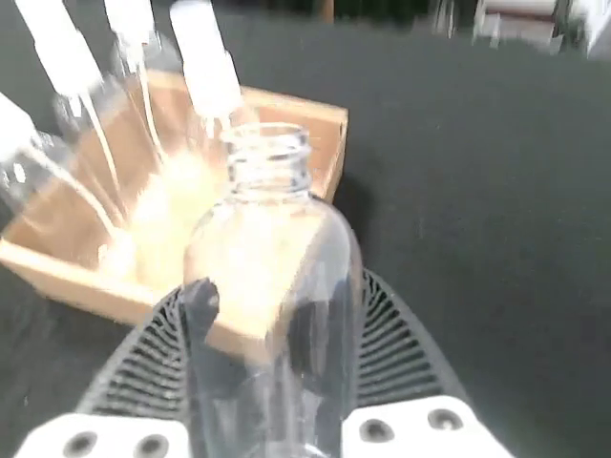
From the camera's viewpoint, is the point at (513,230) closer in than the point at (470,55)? Yes.
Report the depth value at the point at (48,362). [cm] That's 24.5 cm.
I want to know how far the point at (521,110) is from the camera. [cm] I'd estimate 33.0 cm.
